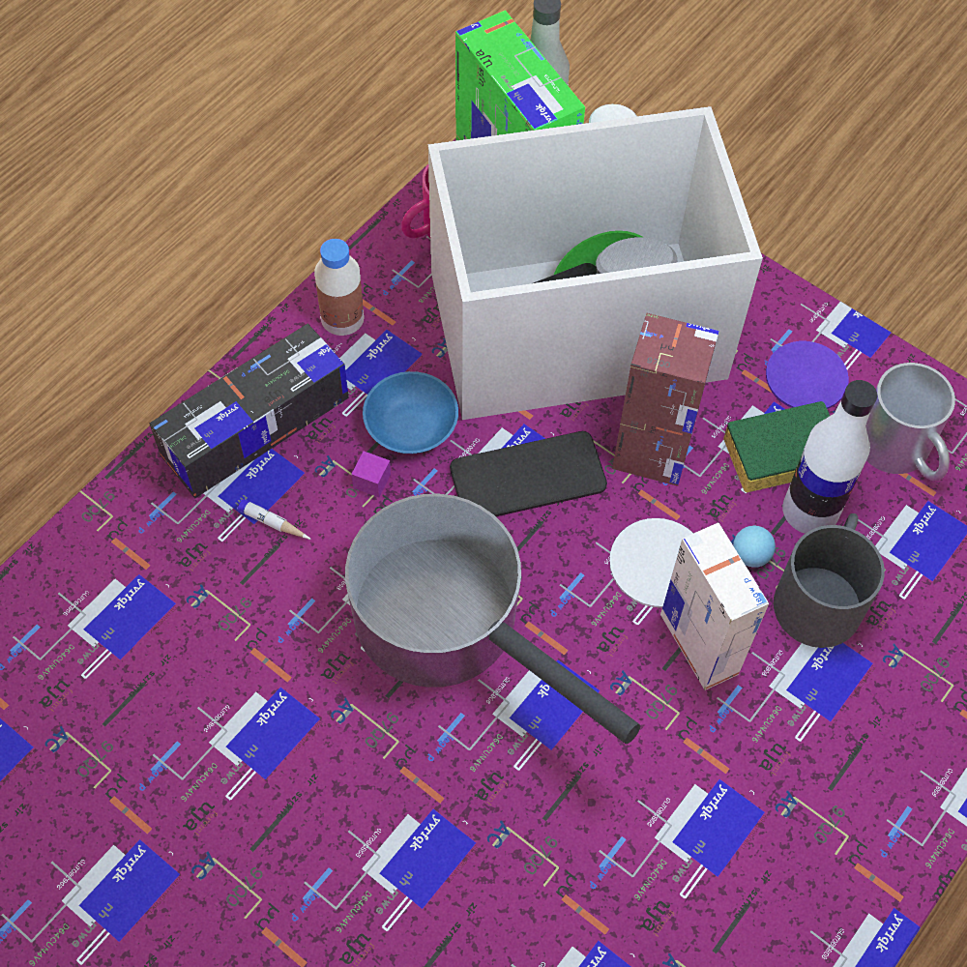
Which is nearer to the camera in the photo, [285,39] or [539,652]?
[539,652]

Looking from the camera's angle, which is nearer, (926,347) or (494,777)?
(494,777)

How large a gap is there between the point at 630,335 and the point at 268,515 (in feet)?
1.378

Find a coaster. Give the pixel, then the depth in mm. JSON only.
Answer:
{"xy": [806, 374], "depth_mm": 1696}

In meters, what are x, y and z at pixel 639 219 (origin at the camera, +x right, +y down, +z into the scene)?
(0.177, -0.299, 1.728)

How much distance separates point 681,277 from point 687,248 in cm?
25.3

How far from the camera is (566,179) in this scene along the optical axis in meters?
1.643

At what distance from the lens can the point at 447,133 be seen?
9.081 feet

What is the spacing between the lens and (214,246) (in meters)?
2.639

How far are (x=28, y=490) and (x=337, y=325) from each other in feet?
3.000

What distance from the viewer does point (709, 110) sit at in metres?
1.595

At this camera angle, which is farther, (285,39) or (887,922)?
(285,39)

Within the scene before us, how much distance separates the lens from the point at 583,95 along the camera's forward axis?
281.7cm

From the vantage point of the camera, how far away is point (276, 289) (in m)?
2.597

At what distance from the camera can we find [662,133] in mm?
1607

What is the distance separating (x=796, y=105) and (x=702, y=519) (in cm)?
144.8

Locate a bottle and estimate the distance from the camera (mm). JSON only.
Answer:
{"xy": [338, 289], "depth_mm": 1642}

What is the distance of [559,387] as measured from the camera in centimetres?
164.5

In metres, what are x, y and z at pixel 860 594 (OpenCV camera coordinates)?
(0.384, 0.113, 1.556)
